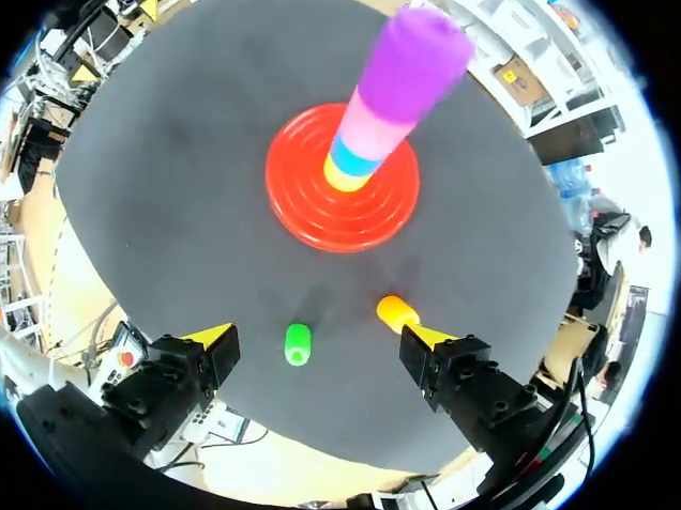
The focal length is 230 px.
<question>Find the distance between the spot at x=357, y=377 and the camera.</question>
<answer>~259 mm.</answer>
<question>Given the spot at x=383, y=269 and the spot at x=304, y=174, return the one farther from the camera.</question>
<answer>The spot at x=383, y=269.</answer>
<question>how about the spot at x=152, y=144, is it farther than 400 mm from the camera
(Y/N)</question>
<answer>N.</answer>
